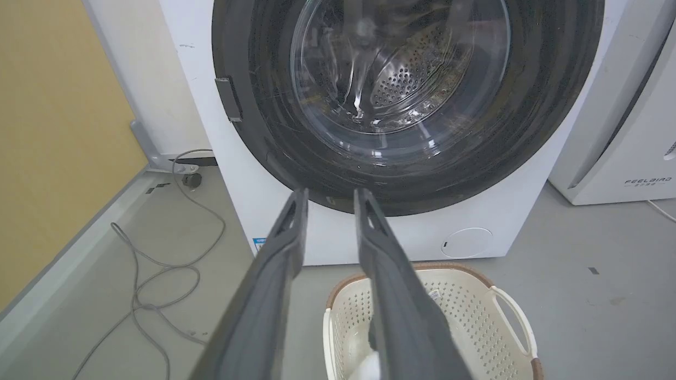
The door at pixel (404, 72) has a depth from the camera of 41.8 cm.
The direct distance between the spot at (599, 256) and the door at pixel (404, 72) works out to 69.9 cm.
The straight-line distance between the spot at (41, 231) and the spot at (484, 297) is 104.6 cm.
